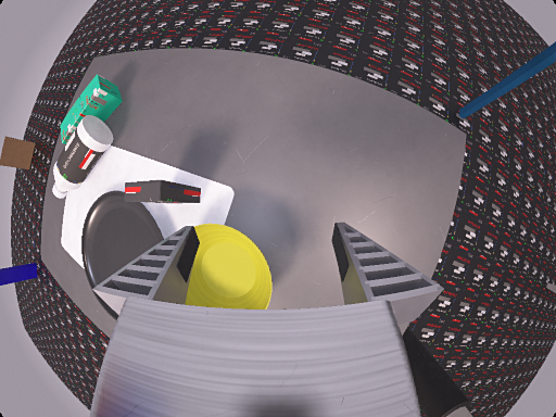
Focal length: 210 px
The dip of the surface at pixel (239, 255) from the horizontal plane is 1°.
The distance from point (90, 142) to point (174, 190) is 7.0 inches.
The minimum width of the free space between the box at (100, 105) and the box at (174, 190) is 7.4 inches.
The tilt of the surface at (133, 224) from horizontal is 0°.
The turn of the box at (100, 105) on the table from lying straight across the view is 35°.
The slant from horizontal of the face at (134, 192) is 0°.
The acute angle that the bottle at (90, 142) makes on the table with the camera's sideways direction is 36°.
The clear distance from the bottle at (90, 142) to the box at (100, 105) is 0.4 inches.
